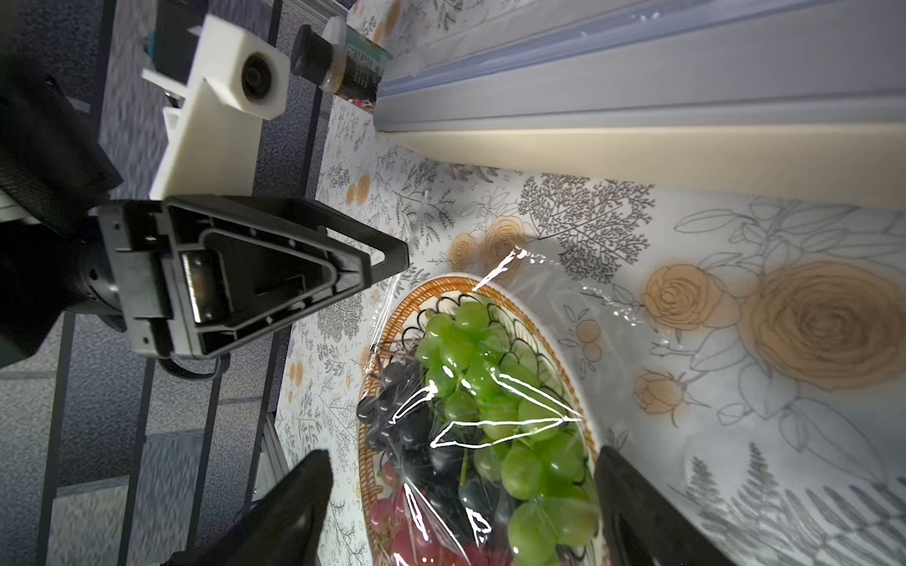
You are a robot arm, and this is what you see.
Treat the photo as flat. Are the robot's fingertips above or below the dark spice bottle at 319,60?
Below
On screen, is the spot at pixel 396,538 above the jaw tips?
No
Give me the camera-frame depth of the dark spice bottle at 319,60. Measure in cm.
Approximately 29.4 centimetres
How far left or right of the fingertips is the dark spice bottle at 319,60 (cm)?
13.2 centimetres left
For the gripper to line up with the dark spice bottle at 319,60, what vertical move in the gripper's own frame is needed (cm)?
13.1 centimetres up
